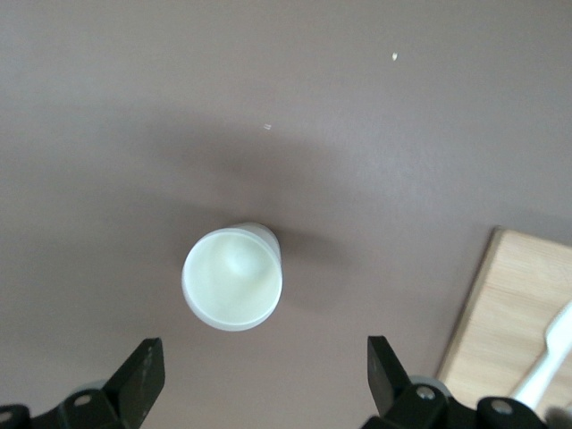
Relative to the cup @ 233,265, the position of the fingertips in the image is lower.
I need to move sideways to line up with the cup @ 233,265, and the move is 0.040 metres left.
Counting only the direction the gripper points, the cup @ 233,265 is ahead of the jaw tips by 0.172 metres.
